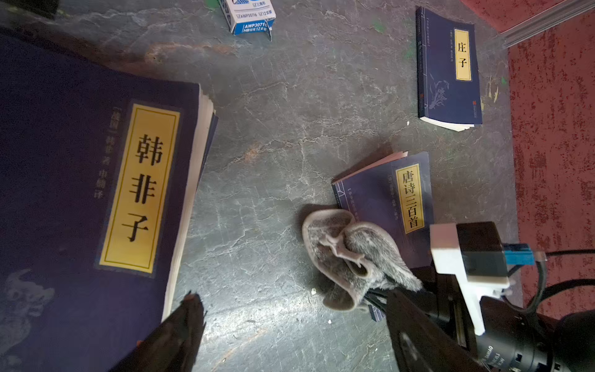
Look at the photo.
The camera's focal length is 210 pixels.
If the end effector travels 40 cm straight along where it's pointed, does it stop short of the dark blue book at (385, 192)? No
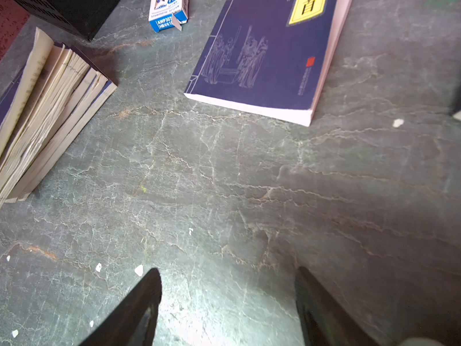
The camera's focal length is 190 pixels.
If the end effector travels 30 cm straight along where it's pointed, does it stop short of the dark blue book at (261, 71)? No
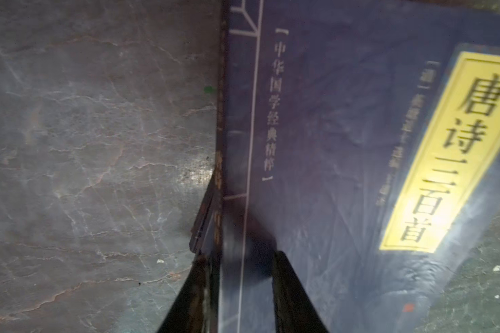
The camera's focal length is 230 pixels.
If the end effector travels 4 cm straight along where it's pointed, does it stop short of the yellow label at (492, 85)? No
